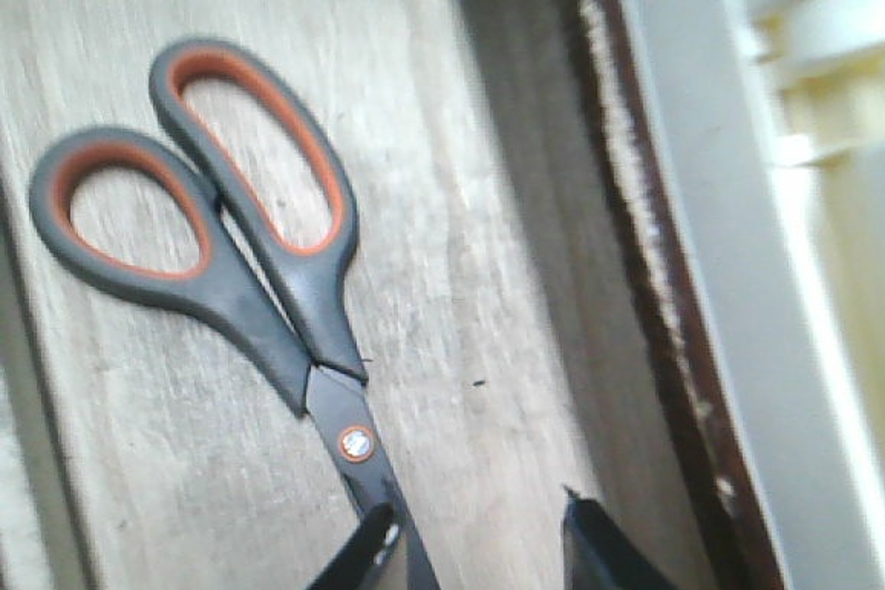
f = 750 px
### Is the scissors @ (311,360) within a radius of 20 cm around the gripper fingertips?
yes

